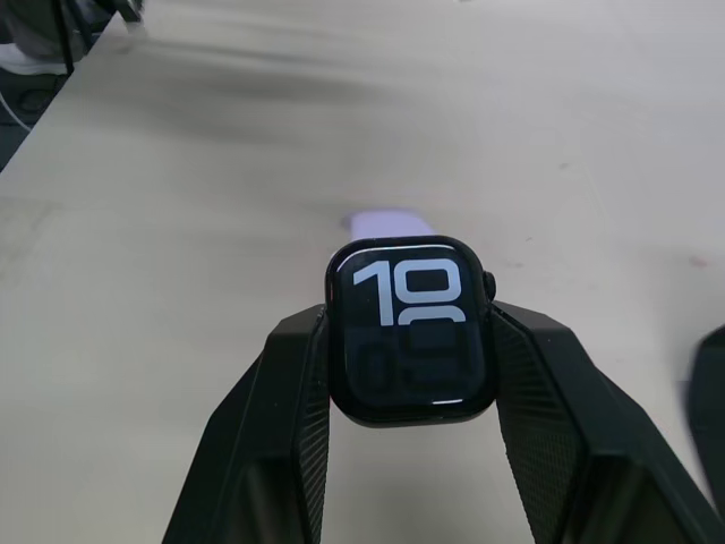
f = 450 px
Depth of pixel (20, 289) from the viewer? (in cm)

17.5 cm

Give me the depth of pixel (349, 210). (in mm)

217 mm

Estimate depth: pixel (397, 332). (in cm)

8.9 cm

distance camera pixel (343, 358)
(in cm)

8.9 cm

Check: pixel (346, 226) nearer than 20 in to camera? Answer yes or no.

yes

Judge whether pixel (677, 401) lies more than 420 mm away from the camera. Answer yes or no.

no

